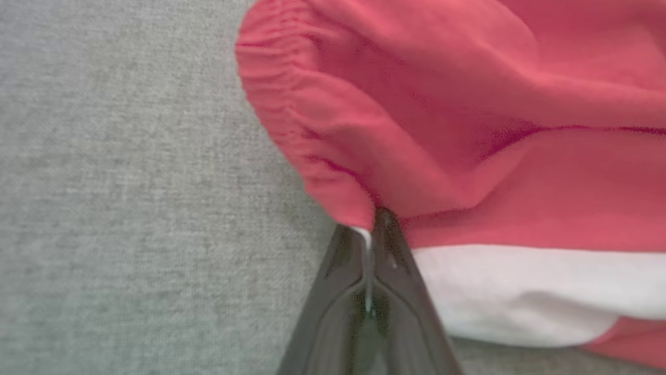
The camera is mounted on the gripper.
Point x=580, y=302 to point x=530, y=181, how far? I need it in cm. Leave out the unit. 3.4
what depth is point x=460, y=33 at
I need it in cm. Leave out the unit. 8.6
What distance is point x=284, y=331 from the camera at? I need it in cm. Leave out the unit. 8.6
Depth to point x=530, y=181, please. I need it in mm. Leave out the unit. 102
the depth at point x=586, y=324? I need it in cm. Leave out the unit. 9.4
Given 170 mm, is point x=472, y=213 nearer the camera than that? yes
